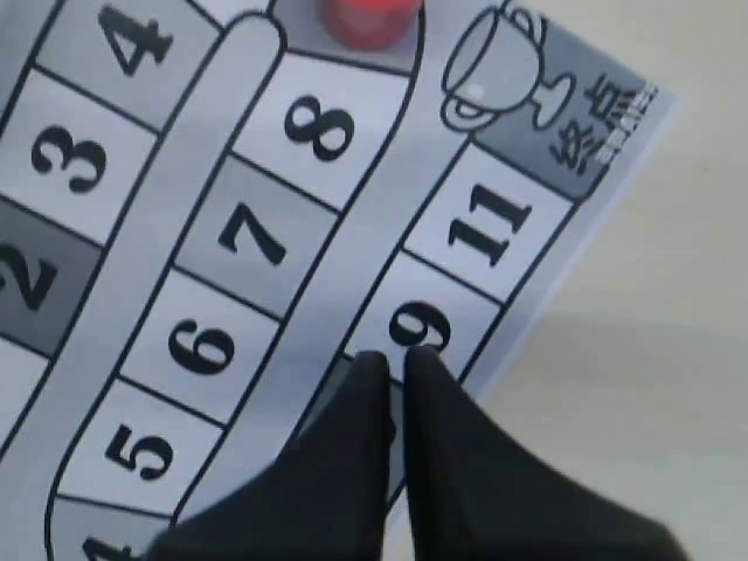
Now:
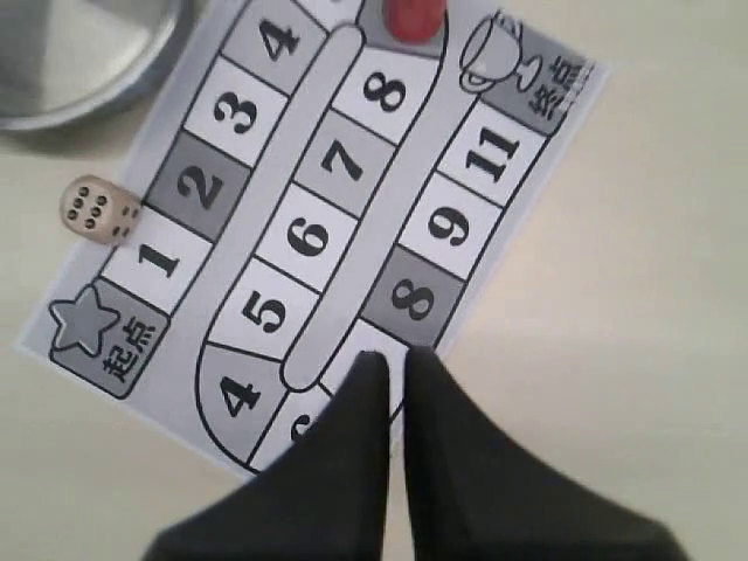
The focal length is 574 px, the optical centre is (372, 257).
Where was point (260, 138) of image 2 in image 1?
[114, 200]
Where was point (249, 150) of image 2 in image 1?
[97, 218]
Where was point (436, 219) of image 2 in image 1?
[401, 319]
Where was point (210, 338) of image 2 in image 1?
[61, 489]
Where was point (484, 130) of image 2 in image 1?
[478, 188]
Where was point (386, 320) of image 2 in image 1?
hidden
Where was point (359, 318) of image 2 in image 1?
hidden
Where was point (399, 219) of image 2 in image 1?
[344, 319]
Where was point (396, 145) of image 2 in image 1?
[340, 212]
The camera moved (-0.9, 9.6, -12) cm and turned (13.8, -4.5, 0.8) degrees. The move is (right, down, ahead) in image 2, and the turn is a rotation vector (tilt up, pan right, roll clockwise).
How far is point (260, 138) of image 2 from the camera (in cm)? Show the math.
In image 1: (114, 200)
Lens distortion: small
Without the rotation = (114, 200) rotated by (-13.8, 4.5, -0.8) degrees = (165, 342)
Parallax in y = 342 - 138 = 204 px
Pixels from centre = 342 - 257 = 85 px
Depth = (focal length × move down - pixels from centre × move ahead) / parallax = (574 × 9.6 - 85 × (-12)) / 204 = (5510.4 - (-1020)) / 204 = 6530.4 / 204 = 32.0 cm
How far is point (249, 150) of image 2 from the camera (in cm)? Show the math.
In image 1: (97, 218)
Lens distortion: small
Without the rotation = (97, 218) rotated by (-13.8, 4.5, -0.8) degrees = (148, 360)
Parallax in y = 360 - 150 = 210 px
Pixels from centre = 360 - 257 = 103 px
Depth = (focal length × move down - pixels from centre × move ahead) / parallax = (574 × 9.6 - 103 × (-12)) / 210 = (5510.4 - (-1236)) / 210 = 6746.4 / 210 = 32.1 cm
